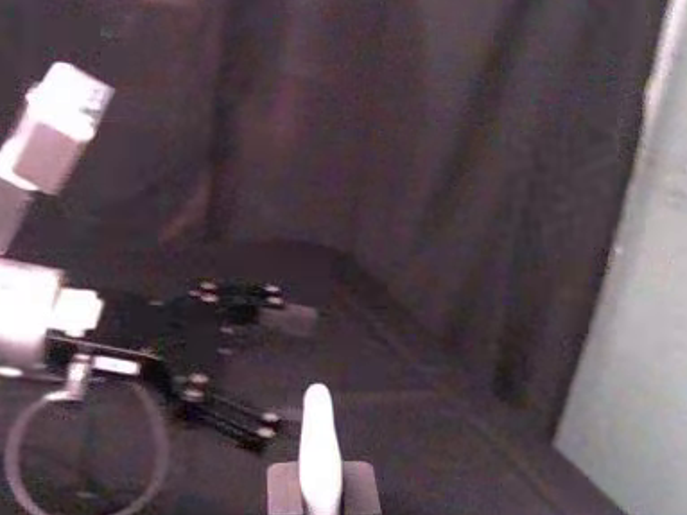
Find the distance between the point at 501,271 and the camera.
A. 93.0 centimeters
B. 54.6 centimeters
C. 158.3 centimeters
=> A. 93.0 centimeters
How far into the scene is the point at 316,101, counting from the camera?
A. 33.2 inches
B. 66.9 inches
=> A. 33.2 inches
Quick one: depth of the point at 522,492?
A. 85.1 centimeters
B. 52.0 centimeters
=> B. 52.0 centimeters
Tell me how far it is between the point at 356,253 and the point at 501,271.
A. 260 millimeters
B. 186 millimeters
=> B. 186 millimeters
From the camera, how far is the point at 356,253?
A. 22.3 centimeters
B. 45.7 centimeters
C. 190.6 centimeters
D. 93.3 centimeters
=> D. 93.3 centimeters
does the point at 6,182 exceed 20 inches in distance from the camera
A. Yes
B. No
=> B. No
